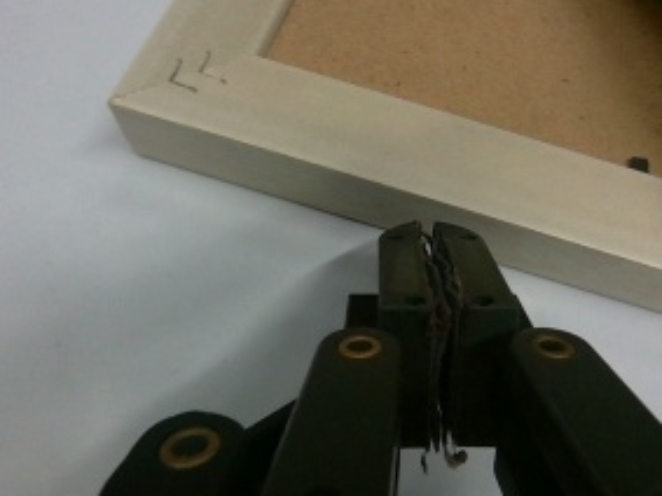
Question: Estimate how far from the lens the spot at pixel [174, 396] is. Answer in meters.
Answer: 0.104 meters.

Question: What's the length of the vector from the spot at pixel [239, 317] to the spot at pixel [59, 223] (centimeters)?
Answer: 4.6 centimeters.

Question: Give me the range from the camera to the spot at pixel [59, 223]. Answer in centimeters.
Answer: 11.8 centimeters.

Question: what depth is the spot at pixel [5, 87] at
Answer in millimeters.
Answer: 132 millimeters.

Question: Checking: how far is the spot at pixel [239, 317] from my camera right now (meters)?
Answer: 0.111 meters.

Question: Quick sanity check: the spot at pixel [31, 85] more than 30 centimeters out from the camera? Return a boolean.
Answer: False

